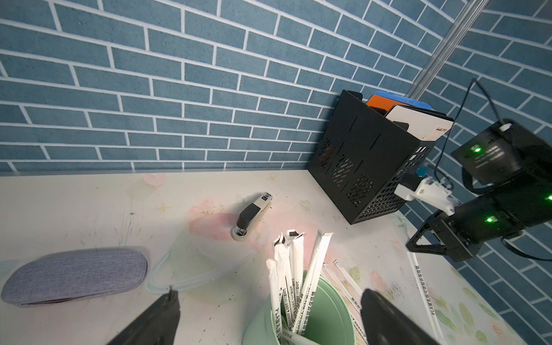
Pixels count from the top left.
Prompt: I need to know: is the spot at <289, 176> over 1000 mm from the camera?
Response: no

Prompt: What is the depth value of the spot at <346, 206> in mm?
Response: 583

Prompt: Has the spot at <341, 61> got more than 200 mm of space between it and the camera?
Response: yes

Prompt: Compute the depth of the spot at <457, 243> in camera coordinates. [mm]
Response: 290

Prompt: Say how far the spot at <154, 254> is from the spot at <230, 137>. [mm]
Response: 327

Prompt: Find the difference in distance from the camera, the spot at <230, 137> versus the spot at <146, 321>. [mm]
Response: 485

